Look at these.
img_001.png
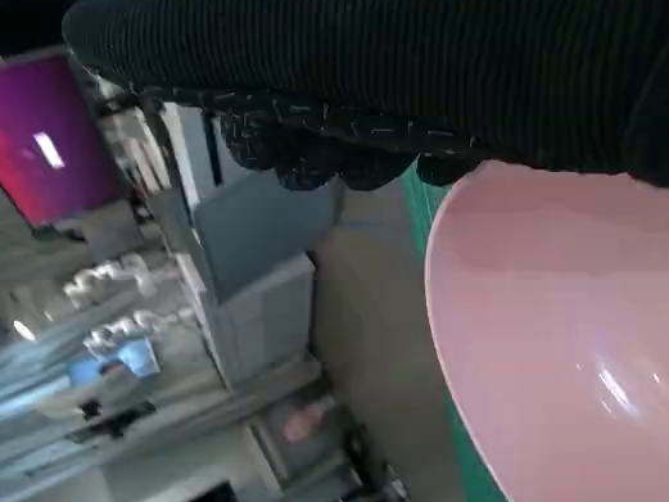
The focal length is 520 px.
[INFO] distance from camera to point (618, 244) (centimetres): 17.2
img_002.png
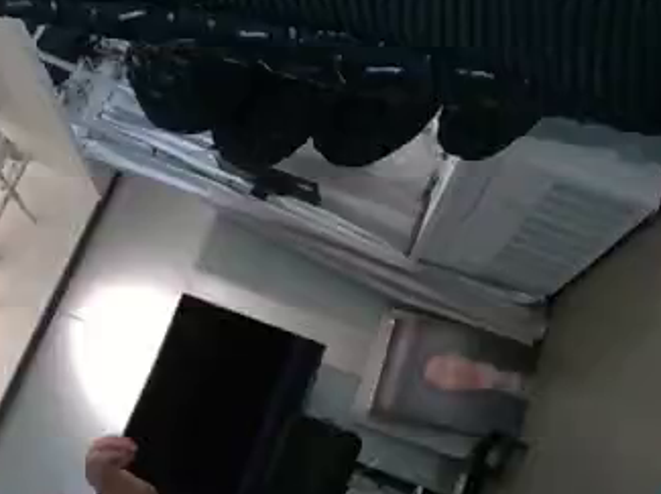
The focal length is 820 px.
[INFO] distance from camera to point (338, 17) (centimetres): 7.9
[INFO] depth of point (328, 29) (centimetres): 8.0
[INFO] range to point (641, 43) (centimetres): 7.1
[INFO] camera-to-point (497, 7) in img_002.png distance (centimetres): 7.4
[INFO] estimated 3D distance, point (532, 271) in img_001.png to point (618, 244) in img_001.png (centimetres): 3.1
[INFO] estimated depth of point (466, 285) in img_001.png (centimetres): 20.9
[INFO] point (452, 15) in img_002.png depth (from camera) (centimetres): 7.6
